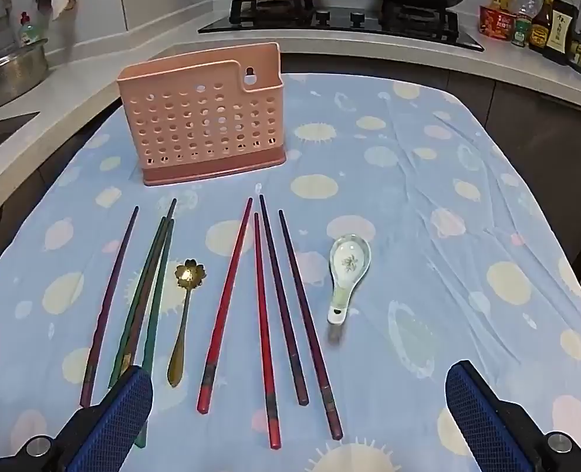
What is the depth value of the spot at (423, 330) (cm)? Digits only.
27.6
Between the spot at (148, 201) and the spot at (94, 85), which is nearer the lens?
spot at (148, 201)
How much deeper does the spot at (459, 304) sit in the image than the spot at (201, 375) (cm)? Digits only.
4.0
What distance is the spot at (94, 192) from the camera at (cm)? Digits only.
42.8
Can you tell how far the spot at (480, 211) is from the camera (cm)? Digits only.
38.5
